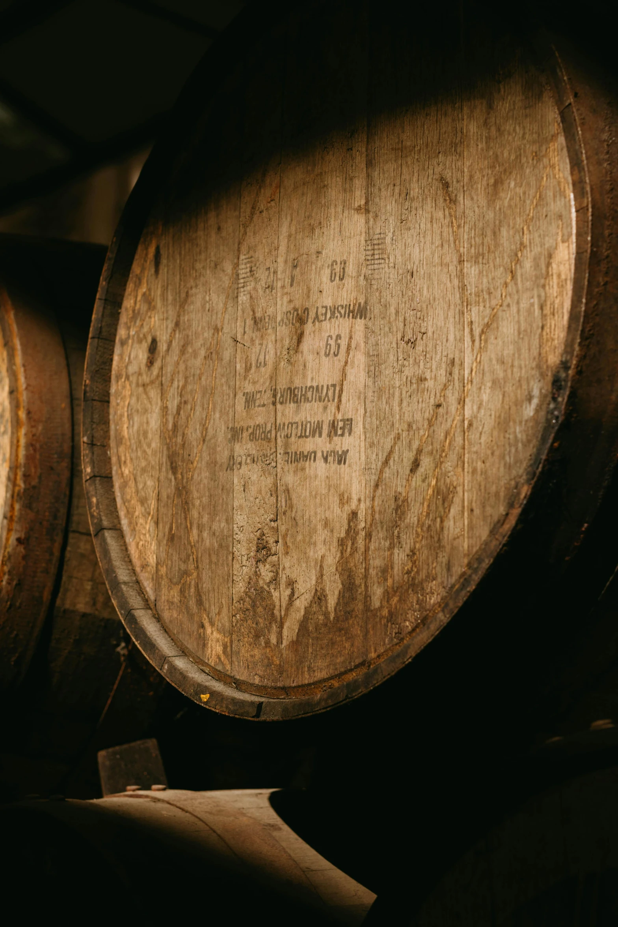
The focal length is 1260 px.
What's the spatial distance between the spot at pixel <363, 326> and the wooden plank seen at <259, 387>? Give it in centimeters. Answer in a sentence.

A string stretched from the spot at pixel <363, 326> to the wooden plank seen at <259, 387> would measure 11.2 cm.

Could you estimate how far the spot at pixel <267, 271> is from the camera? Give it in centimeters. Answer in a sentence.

Looking through the camera, the spot at pixel <267, 271> is about 97.4 cm away.

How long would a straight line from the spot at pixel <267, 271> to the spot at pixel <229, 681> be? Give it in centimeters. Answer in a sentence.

The actual distance between the spot at pixel <267, 271> and the spot at pixel <229, 681> is close to 31.3 cm.

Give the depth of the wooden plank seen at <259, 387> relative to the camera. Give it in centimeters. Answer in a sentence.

In camera coordinates, the wooden plank seen at <259, 387> has a depth of 96.1 cm.

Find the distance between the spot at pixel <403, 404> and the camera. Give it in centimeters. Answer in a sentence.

The z-distance from the camera to the spot at pixel <403, 404> is 85.4 cm.

